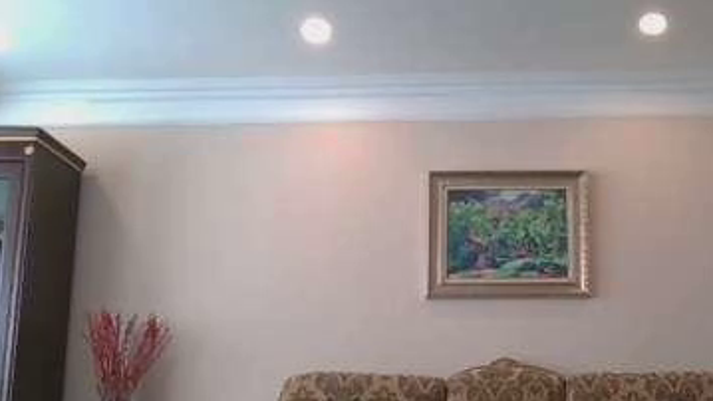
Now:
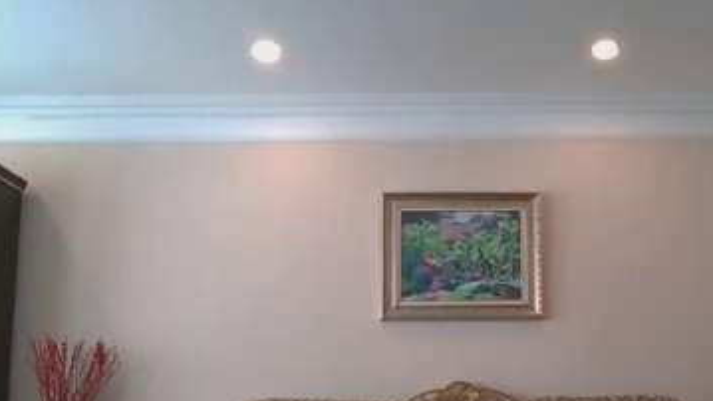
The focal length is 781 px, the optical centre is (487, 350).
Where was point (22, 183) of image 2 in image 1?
[82, 164]
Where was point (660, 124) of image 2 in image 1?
[709, 101]
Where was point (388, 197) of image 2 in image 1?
[434, 176]
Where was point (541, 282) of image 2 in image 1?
[587, 260]
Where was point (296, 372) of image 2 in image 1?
[342, 348]
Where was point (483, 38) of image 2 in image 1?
[530, 13]
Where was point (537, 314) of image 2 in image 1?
[582, 292]
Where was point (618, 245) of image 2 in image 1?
[666, 223]
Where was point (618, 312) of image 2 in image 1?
[665, 290]
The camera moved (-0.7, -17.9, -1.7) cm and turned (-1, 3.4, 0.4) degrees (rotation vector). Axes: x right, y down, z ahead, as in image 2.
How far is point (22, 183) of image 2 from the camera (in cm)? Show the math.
In image 1: (82, 164)
Lens distortion: small
Without the rotation = (82, 164) rotated by (1, -3.4, -0.4) degrees = (18, 146)
Disparity in y = 146 - 183 = -37 px
Pixels from centre = 146 - 350 = -204 px
Depth = (focal length · move down - pixels from centre · move ahead) / disparity = (781 · (-17.9) - (-204) · (-1.7)) / (-37) = (-13979.9 - 346.8) / (-37) = -14326.7 / (-37) = 387.2 cm
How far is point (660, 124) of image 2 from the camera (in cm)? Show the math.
In image 1: (709, 101)
Lens distortion: small
Without the rotation = (709, 101) rotated by (1, -3.4, -0.4) degrees = (659, 88)
Disparity in y = 88 - 124 = -36 px
Pixels from centre = 88 - 350 = -262 px
Depth = (focal length · move down - pixels from centre · move ahead) / disparity = (781 · (-17.9) - (-262) · (-1.7)) / (-36) = (-13979.9 - 445.4) / (-36) = -14425.3 / (-36) = 400.7 cm
